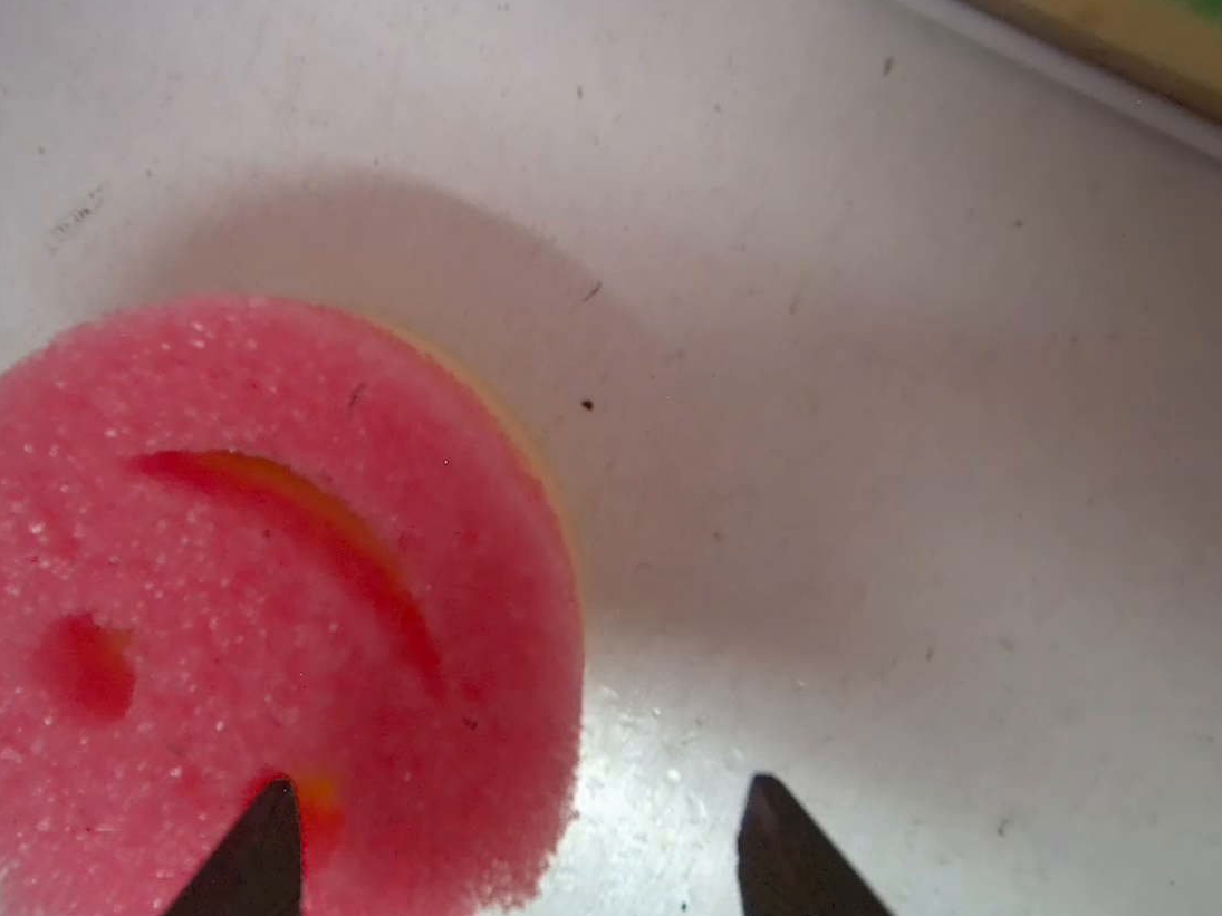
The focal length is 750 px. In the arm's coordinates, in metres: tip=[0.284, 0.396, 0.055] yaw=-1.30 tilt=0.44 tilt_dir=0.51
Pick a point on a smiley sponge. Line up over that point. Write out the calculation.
Smiley sponge: pixel (232, 629)
Spot straight below the gripper: (544, 678)
Offset right in the picture ≈ -0.039 m
Offset up in the picture ≈ 0.020 m
Picture right, in the arm's axes = (cos(yaw), sin(yaw)) = (cos(-1.30), sin(-1.30)) = (0.267, -0.964)
Picture up, in the arm's axes = (-sin(yaw), cos(yaw)) = (0.964, 0.267)
Move = offset right × picture right + offset up × picture up = -0.039 × (0.267, -0.964) + 0.020 × (0.964, 0.267) = (0.009, 0.043) m
Target = tip + move = (0.284, 0.396) + (0.009, 0.043) = (0.293, 0.439) m
Length of the move = √(0.009² + 0.043²) = 0.044 m
Lined up already (within 0.02 m)? 0.044 ≥ 0.02, so no
